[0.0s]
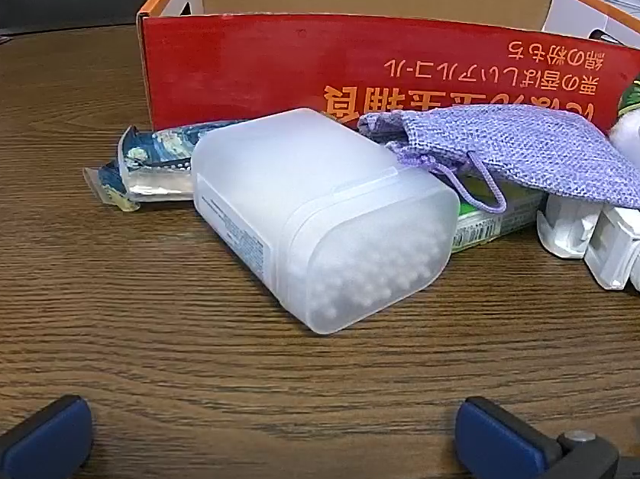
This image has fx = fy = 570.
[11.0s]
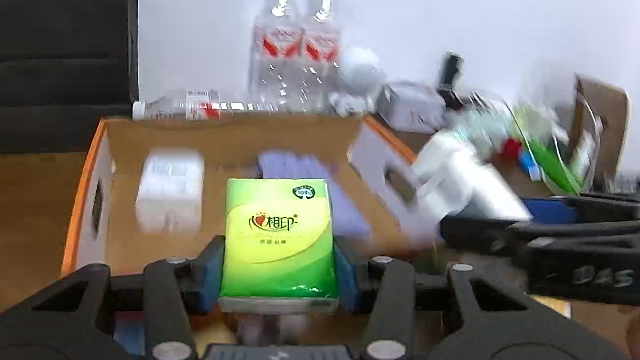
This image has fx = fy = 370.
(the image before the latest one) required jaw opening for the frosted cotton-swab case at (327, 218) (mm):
61
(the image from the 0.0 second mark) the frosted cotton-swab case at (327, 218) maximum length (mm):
88
